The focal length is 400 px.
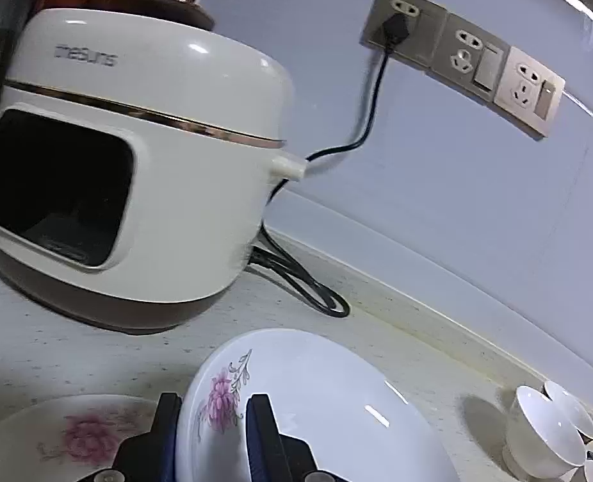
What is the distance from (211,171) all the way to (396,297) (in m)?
0.333

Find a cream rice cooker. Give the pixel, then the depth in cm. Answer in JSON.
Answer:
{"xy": [131, 168], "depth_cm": 20.0}

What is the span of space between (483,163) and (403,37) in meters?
0.175

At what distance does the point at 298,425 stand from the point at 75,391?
139mm

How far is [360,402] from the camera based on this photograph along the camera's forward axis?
182 millimetres

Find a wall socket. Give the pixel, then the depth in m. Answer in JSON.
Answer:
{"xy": [426, 34], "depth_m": 0.422}

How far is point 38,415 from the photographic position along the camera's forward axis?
16.3 cm

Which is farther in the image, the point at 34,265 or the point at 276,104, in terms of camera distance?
the point at 276,104

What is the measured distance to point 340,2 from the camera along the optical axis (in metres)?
0.435

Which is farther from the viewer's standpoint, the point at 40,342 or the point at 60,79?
the point at 40,342

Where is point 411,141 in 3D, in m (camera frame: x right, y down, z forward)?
(0.142, -0.121, 0.462)

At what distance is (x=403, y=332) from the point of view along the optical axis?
1.626ft

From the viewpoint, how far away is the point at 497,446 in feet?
1.123

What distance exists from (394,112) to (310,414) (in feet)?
1.287

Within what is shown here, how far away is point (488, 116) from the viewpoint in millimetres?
435

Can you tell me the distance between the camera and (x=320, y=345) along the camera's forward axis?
17.9cm

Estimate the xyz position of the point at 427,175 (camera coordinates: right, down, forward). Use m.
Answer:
(0.162, -0.082, 0.468)

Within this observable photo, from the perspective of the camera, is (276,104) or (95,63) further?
(276,104)

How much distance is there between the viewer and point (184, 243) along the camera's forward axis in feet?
0.799
